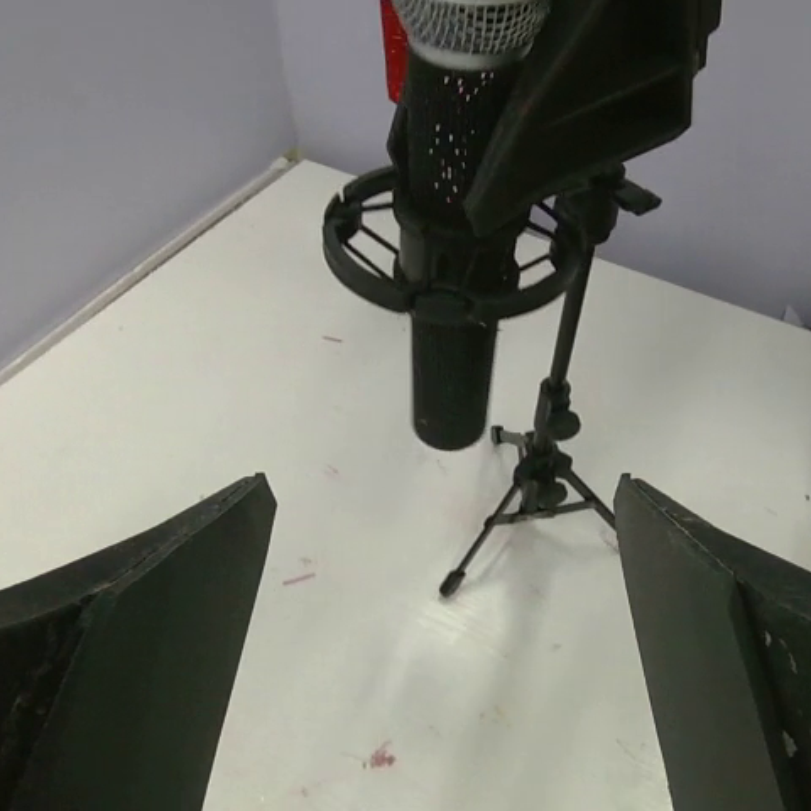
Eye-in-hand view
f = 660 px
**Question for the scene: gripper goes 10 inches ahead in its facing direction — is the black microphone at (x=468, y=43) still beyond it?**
No

